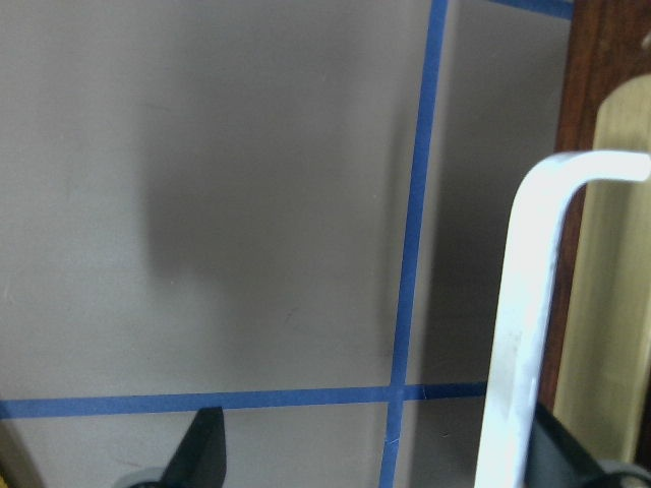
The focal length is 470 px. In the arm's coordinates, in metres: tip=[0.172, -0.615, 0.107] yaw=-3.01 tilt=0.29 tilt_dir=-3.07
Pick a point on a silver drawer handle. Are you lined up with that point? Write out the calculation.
Silver drawer handle: pixel (529, 306)
Spot straight below the gripper: (295, 323)
Error right in the picture ≈ 0.038 m
Error up in the picture ≈ 0.042 m
Picture right, in the arm's axes = (cos(yaw), sin(yaw)) = (cos(-3.01), sin(-3.01)) = (-0.991, -0.131)
Picture up, in the arm's axes = (-sin(yaw), cos(yaw)) = (0.131, -0.991)
Move = error right × picture right + error up × picture up = 0.038 × (-0.991, -0.131) + 0.042 × (0.131, -0.991) = (-0.032, -0.047) m
Target = tip + move = (0.172, -0.615) + (-0.032, -0.047) = (0.140, -0.662) m
Length of the move = √((-0.032)² + (-0.047)²) = 0.057 m
Lined up (within 0.02 m)? 0.057 ≥ 0.02, so no
